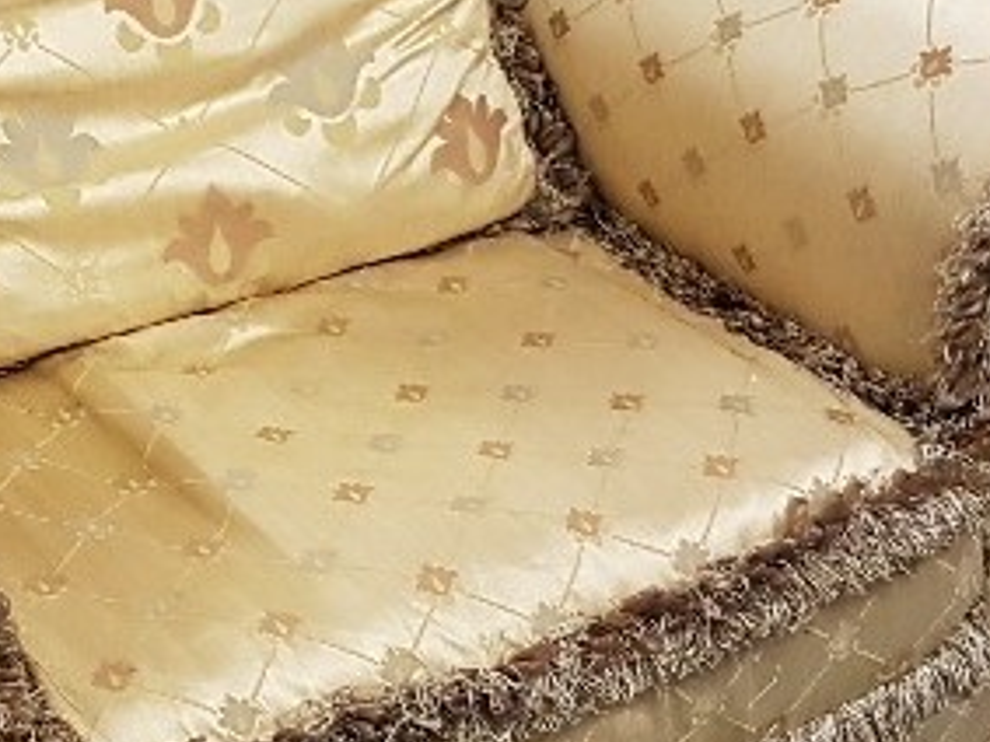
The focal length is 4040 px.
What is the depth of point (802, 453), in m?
2.165
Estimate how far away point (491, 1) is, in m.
2.419
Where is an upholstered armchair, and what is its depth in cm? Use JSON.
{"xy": [176, 313], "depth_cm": 231.0}
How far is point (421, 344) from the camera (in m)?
2.278
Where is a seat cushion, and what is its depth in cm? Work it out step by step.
Pixel: (442, 600)
Opposite edges: (22, 642), (977, 526)
Size in pixels = √((977 - 22)² + (642 - 526)²) = 962 px
Actual size ≈ 50.4 cm
Depth = focal length × actual size / size in pixels = 4040 × 50.4 / 962 = 211.7 cm
